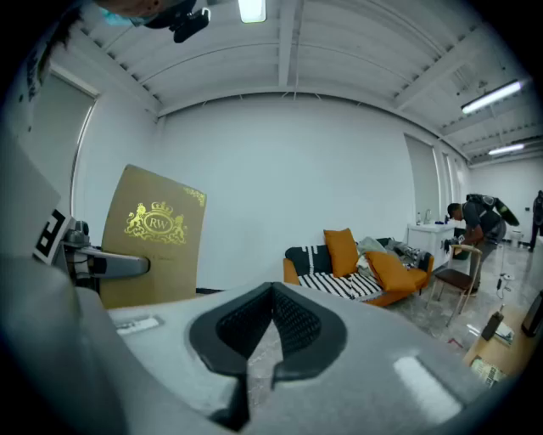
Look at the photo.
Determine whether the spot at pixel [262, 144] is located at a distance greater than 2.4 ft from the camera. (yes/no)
yes

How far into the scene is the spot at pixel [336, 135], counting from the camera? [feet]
4.6 ft

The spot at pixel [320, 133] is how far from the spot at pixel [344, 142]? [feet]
1.1 ft

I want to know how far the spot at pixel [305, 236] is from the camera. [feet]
4.7 ft

